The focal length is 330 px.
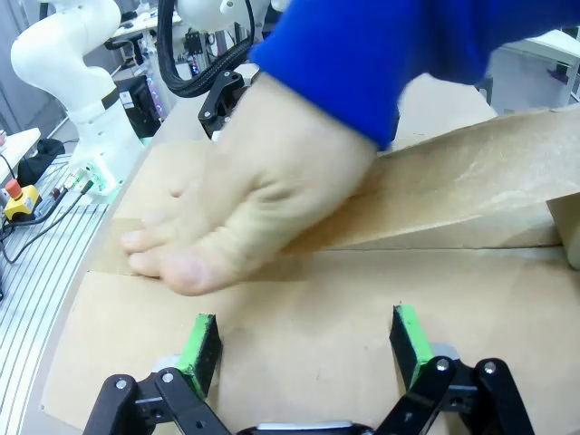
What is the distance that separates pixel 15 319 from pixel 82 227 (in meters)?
0.24

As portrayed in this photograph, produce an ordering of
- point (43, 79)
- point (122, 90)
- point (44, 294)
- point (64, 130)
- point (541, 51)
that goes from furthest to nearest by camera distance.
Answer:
point (64, 130) → point (122, 90) → point (541, 51) → point (44, 294) → point (43, 79)

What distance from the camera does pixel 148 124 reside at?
1844 millimetres

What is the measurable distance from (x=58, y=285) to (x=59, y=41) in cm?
41.7

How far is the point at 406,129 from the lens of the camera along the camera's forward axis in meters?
0.45

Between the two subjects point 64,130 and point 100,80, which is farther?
point 64,130

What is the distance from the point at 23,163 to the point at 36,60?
2.461 ft

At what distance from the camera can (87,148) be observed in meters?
0.56

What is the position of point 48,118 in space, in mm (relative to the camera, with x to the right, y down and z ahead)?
(-2482, -1088, 2566)

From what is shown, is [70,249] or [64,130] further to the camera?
[64,130]

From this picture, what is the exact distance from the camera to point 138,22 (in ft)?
6.16

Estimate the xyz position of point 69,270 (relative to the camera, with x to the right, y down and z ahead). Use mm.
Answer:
(-406, 84, 500)

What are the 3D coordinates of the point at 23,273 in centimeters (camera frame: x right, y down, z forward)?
(-54.4, 9.8, 50.0)

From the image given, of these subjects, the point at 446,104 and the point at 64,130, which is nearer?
the point at 446,104

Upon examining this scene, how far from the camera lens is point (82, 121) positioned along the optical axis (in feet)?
1.69

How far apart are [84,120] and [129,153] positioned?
0.400 feet

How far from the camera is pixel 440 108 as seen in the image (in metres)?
0.50

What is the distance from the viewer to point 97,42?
18.04 inches

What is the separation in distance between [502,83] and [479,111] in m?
2.63

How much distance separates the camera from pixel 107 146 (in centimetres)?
56.5

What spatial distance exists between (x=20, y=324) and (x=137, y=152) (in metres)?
0.42

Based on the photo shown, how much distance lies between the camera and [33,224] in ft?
1.88

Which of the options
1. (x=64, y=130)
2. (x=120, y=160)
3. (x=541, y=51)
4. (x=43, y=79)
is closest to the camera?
(x=43, y=79)
